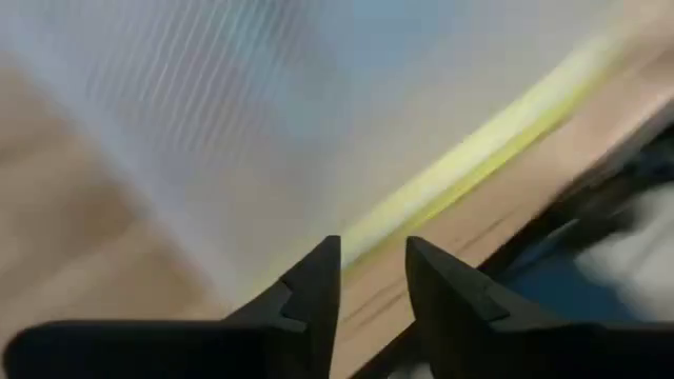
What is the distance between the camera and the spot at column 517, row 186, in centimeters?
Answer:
28.4 centimeters
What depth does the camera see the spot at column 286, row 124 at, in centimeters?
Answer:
19.1 centimeters
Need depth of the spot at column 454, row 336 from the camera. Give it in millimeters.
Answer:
69 millimeters
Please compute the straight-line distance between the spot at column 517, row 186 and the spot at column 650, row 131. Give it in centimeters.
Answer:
23.2 centimeters
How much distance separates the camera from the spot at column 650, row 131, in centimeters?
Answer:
38.0 centimeters
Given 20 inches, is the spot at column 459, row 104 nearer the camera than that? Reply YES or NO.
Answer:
YES
